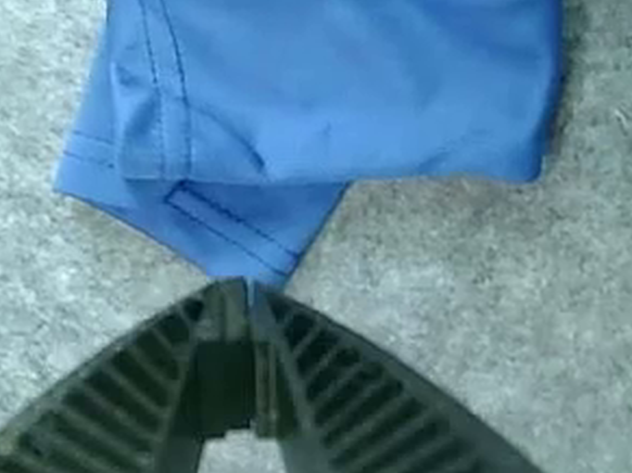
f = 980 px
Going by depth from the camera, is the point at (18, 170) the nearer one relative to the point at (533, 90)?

No

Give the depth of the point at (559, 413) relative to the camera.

25.9 cm

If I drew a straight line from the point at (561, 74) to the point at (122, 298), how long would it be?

13.4 cm

